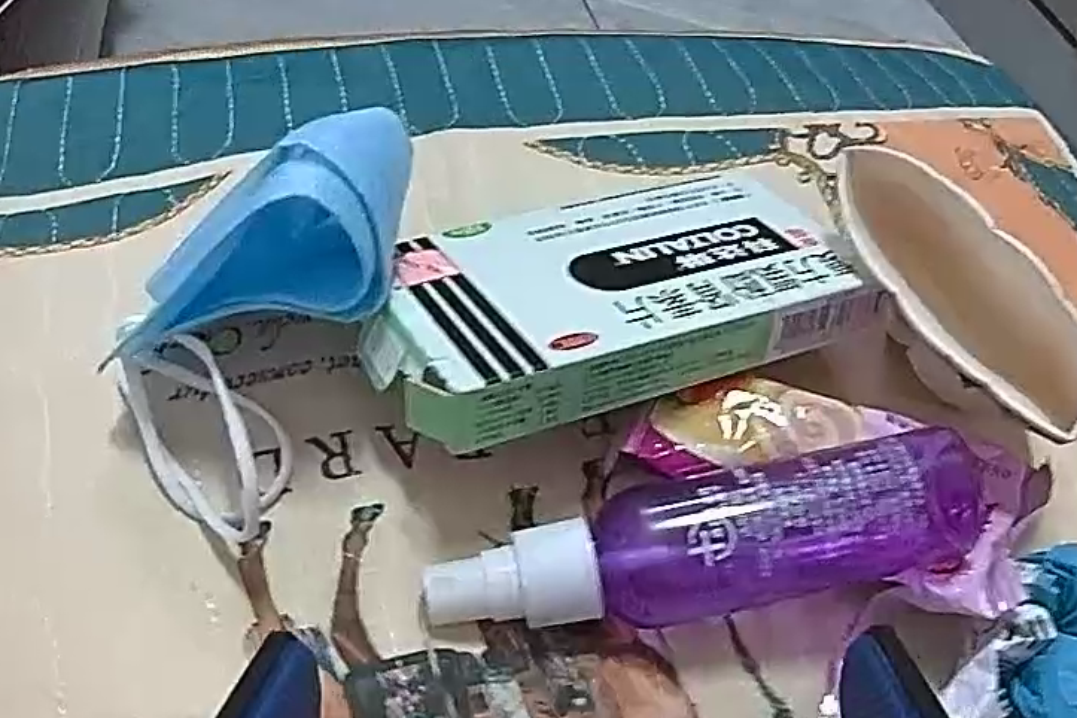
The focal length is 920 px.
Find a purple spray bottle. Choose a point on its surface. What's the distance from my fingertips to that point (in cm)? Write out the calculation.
Where the fingertips would meet: at (570, 660), depth ≈ 13.1 cm
Purple spray bottle: at (732, 535), depth ≈ 19.0 cm
Forward = object depth - fingertip depth = 19.0 - 13.1 = 5.9 cm
Right of the fingertips ≈ 3.4 cm
Down from the fingertips ≈ -1.1 cm
Distance = √(forward² + right² + down²) = √(5.9² + 3.4² + (-1.1)²) = 6.9 cm
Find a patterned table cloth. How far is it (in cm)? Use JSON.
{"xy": [18, 633], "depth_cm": 17.4}
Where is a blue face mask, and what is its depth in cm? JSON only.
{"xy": [286, 237], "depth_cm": 18.2}
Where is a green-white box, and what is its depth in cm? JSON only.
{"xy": [626, 309], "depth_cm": 21.2}
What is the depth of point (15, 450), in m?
0.197
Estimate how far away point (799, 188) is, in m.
0.305
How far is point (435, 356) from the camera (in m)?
0.194
